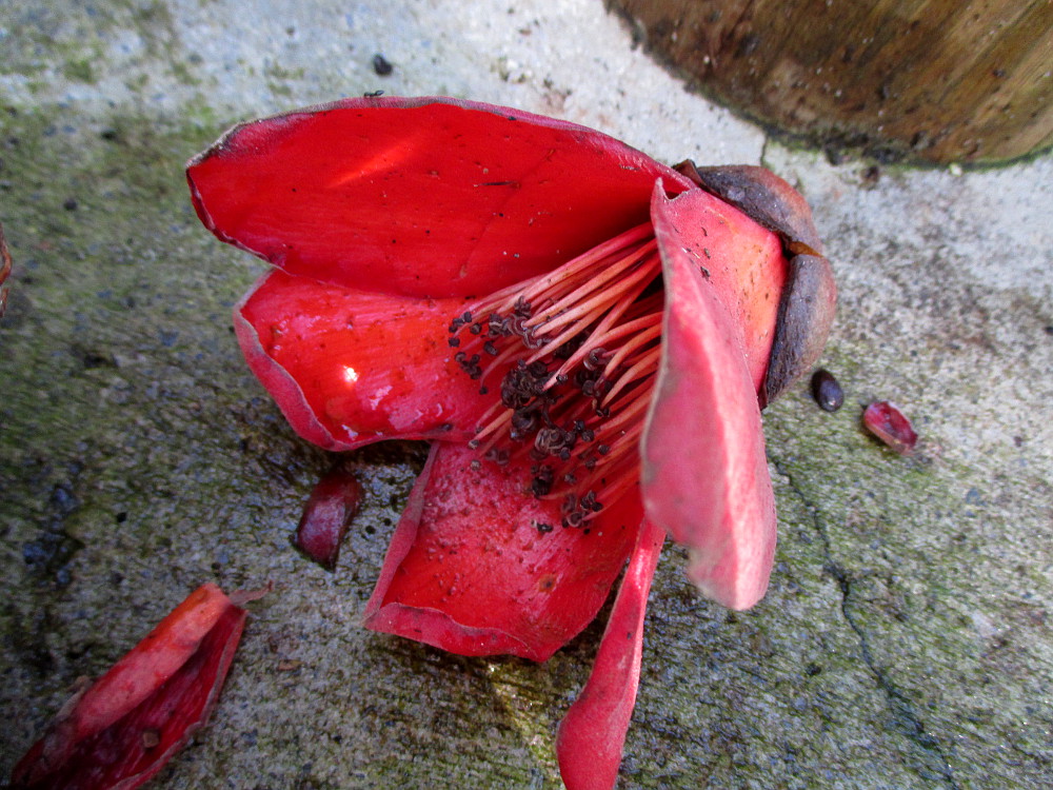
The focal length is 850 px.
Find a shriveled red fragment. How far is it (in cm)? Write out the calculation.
Pixel: (329, 516)
Edge pixels: (313, 559), (344, 469)
Apparent size = sqrt((344 - 313)^2 + (559 - 469)^2) = 95 px
Physical size: about 1.6 cm
Distance = focal length * physical size / apparent size = 850 * 1.6 / 95 = 14.3 cm
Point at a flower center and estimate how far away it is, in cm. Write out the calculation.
Pixel: (570, 371)
Edge pixels: (540, 529), (595, 247)
Apparent size = sqrt((595 - 540)^2 + (529 - 247)^2) = 287 px
Physical size: about 4.7 cm
Distance = focal length * physical size / apparent size = 850 * 4.7 / 287 = 13.9 cm
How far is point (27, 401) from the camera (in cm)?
13.9
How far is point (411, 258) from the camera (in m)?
0.14
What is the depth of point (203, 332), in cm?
15.5
